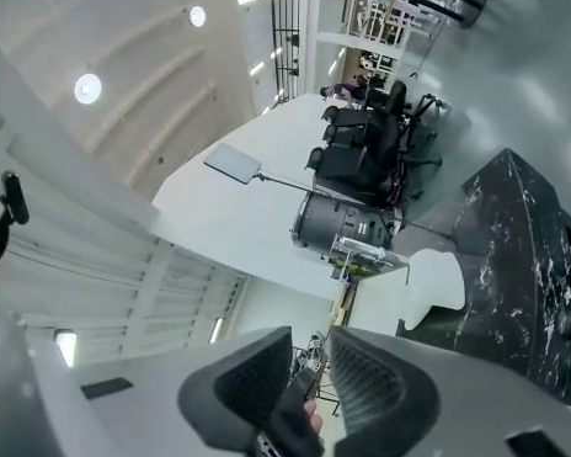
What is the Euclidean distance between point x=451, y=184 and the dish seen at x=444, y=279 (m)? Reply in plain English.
It's about 1.27 m.
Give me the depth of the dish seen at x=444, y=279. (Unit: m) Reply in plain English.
Around 0.21 m.
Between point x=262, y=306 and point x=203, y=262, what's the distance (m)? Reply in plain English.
It comes to 2.14 m.
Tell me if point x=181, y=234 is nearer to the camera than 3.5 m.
yes
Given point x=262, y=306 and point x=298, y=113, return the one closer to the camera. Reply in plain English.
Pretty sure it's point x=298, y=113.
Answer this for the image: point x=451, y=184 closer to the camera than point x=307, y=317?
yes
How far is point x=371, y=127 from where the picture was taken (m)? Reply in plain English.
Looks like 1.76 m.
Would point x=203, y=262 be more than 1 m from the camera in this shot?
yes
